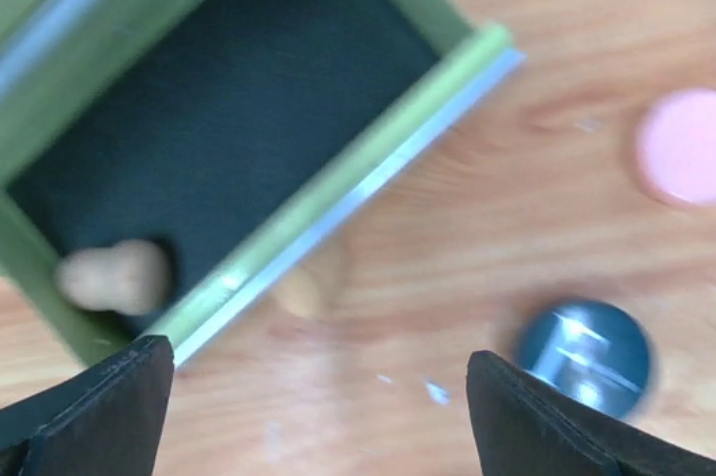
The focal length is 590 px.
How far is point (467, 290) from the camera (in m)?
0.310
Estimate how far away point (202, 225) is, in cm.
31.6
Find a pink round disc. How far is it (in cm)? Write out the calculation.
Position in the image: (701, 132)
Endpoints: (702, 89), (702, 204)
Span in the image = 204 − 89 = 115 px
Physical span ≈ 5.6 cm
Distance from the camera = focal length × physical span / span in the image = 590 × 5.6 / 115 = 28.7 cm
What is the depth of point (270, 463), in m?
0.323
